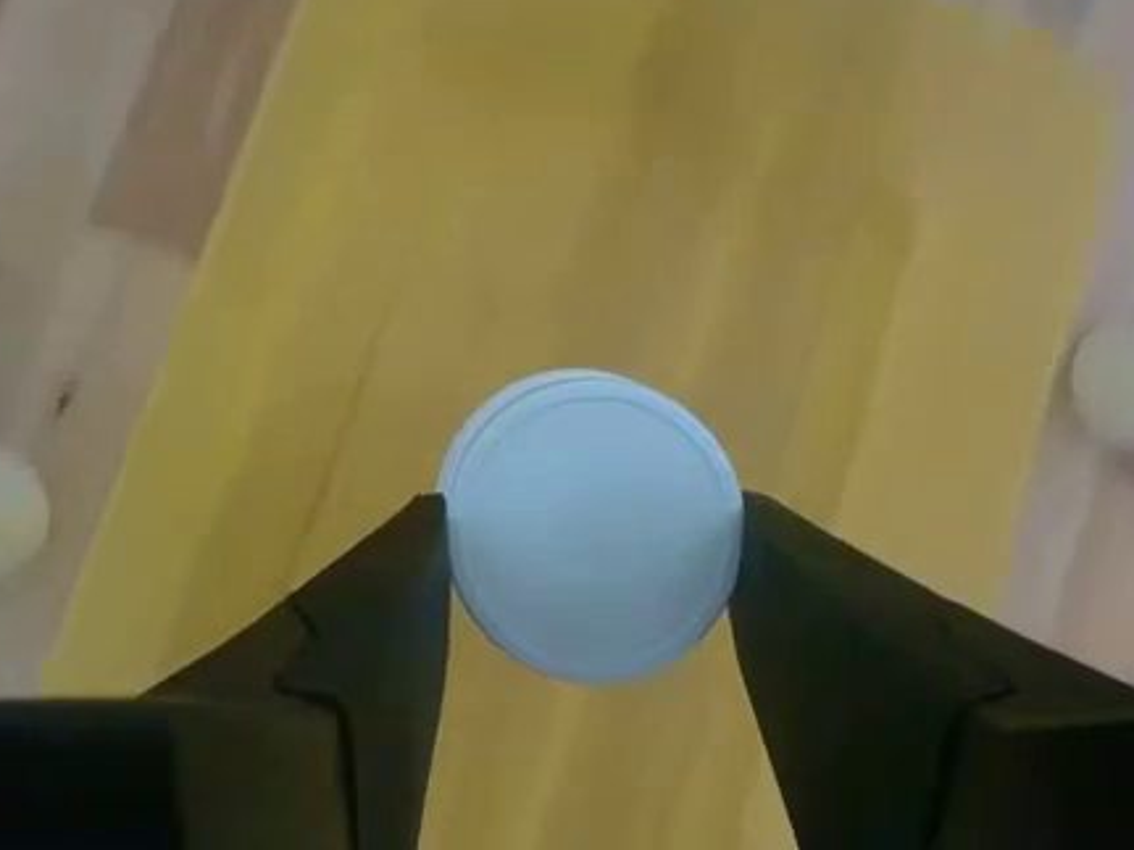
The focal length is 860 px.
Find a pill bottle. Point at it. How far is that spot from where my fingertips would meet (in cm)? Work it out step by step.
Where the fingertips would meet: at (593, 529), depth ≈ 10.9 cm
Pill bottle: at (590, 527), depth ≈ 10.1 cm
Forward = object depth - fingertip depth = 10.1 - 10.9 = -0.8 cm
Right of the fingertips ≈ -0.1 cm
Down from the fingertips ≈ -0.2 cm
Straight-line distance = √(forward² + right² + down²) = √((-0.8)² + (-0.1)² + (-0.2)²) = 0.8 cm
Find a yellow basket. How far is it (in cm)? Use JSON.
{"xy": [716, 219], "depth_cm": 25.4}
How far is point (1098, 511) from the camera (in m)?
0.259
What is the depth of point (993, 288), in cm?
26.0
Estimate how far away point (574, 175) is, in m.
0.252
